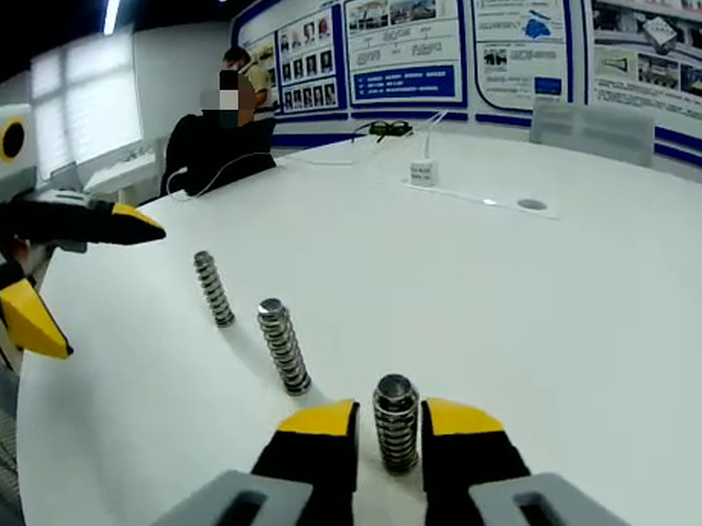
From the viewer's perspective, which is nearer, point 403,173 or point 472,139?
point 403,173

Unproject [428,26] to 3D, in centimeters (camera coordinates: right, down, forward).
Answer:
(51.5, -175.8, 185.8)

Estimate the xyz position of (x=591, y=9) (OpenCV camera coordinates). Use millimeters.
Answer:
(1344, -1496, 1012)

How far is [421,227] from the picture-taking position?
0.342 metres

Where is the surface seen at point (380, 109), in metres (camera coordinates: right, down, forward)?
(0.231, -1.337, 2.552)

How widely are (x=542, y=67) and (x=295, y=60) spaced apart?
260.7cm

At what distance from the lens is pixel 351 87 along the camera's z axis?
104.91 inches

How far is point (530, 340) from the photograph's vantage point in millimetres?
175

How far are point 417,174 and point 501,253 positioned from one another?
0.229 m

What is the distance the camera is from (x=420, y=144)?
2.783ft

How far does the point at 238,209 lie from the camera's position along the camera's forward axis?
18.76 inches

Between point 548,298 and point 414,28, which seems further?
point 414,28

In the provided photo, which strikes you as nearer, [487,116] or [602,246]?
[602,246]

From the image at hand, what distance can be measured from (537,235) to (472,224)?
75 millimetres

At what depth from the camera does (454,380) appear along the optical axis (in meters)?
0.162

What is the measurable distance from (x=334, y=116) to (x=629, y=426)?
10.837 feet

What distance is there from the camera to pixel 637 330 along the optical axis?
155 mm

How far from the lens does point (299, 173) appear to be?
25.42 inches

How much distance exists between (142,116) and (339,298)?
4.656 metres

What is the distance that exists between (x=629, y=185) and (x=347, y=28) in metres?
2.839

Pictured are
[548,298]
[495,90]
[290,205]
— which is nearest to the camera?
[548,298]

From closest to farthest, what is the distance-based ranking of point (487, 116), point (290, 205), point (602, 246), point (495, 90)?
point (602, 246)
point (290, 205)
point (495, 90)
point (487, 116)

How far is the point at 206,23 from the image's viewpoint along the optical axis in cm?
337.3
